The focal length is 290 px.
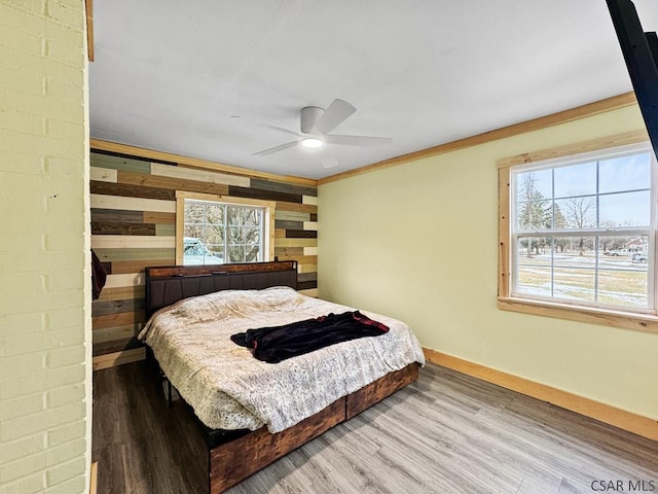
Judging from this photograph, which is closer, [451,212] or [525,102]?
[525,102]

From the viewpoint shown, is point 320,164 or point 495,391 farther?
point 320,164

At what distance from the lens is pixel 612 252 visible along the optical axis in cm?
238

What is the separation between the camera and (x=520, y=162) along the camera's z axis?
278 centimetres

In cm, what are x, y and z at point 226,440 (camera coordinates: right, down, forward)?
(-59, 112, 168)

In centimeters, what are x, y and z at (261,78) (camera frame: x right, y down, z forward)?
(-46, -116, 200)

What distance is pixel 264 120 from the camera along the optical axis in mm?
2668

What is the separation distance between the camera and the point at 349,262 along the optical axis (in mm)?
4586

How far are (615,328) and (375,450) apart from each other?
2.10 metres

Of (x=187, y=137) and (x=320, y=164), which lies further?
(x=320, y=164)

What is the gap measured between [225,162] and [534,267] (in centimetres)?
384

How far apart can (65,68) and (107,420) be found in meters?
2.54

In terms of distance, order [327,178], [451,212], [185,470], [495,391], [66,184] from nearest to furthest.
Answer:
[66,184]
[185,470]
[495,391]
[451,212]
[327,178]

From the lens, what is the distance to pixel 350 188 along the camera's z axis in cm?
455

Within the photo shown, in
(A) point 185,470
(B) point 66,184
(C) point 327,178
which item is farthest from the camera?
(C) point 327,178

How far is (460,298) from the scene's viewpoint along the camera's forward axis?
3.24 m

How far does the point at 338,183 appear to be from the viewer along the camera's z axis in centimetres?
475

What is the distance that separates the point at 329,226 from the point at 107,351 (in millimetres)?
3362

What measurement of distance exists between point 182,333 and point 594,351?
3.50 metres

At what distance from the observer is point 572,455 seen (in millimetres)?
1954

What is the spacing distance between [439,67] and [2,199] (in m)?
2.21

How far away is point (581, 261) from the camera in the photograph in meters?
2.55

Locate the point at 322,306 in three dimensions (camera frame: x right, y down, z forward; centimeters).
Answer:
(-8, 74, 365)
